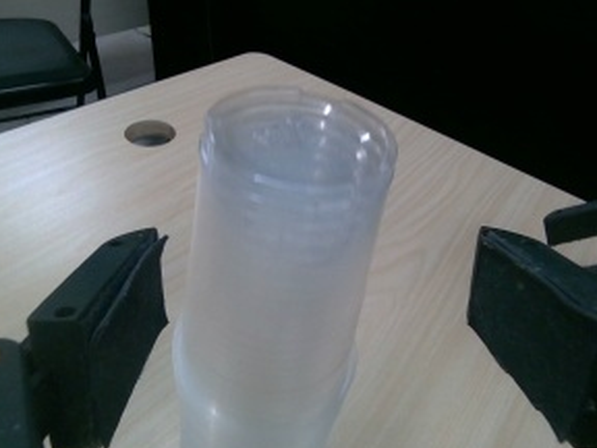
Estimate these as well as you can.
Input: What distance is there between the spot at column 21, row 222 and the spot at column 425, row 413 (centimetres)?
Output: 31.0 cm
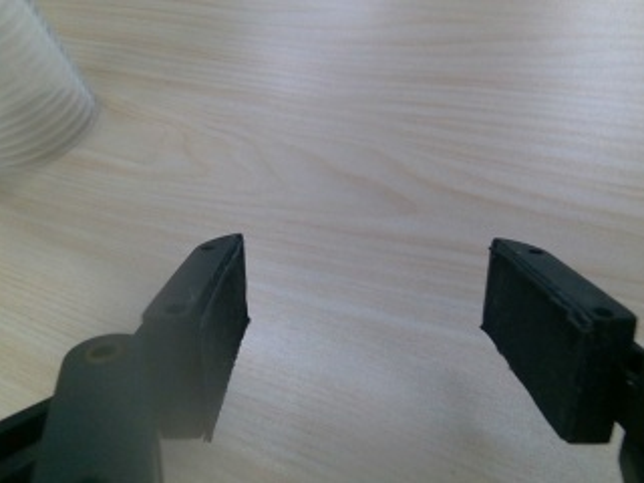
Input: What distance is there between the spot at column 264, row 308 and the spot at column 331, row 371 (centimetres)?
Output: 3.3 cm
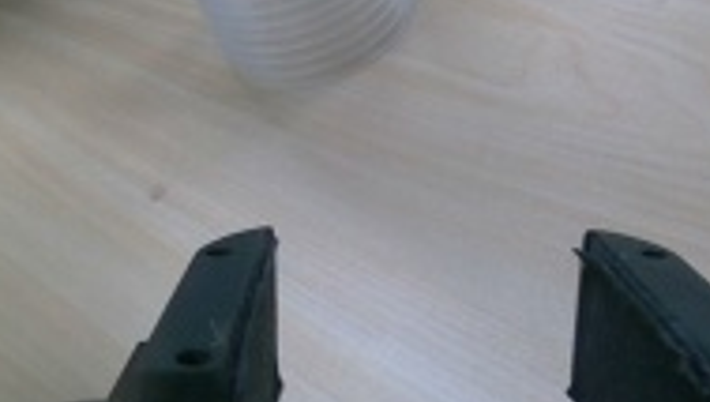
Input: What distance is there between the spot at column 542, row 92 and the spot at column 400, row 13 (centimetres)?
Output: 5.9 cm
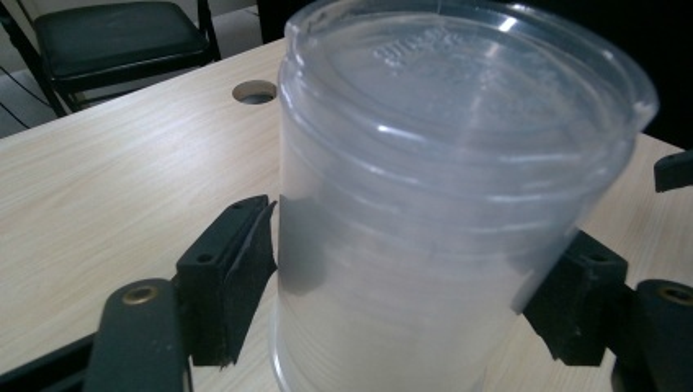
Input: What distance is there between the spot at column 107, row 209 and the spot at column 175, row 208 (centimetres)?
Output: 4.9 cm
